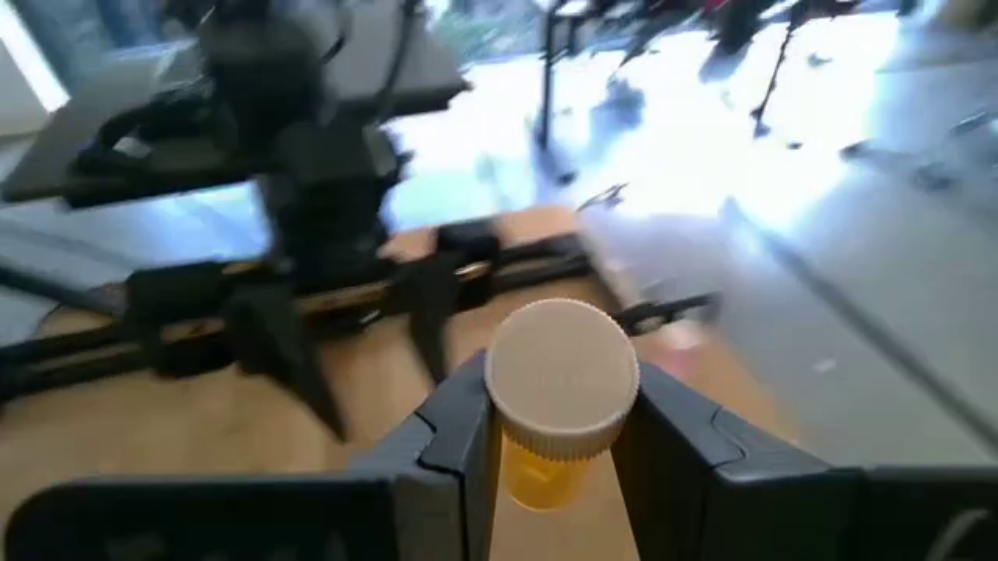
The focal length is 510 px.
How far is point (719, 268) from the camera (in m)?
2.047
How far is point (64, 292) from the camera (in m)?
0.509
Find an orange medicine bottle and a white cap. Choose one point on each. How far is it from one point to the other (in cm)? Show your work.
Orange medicine bottle: at (546, 454), depth ≈ 8.4 cm
White cap: at (562, 374), depth ≈ 8.3 cm
Gap in the image plane ≈ 1.4 cm
Depth gap = 8.4 - 8.3 = 0.1 cm
Distance = √(gap in the image plane² + depth gap²) = √(1.4² + 0.1²) = 1.4 cm
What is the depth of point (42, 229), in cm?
80.4
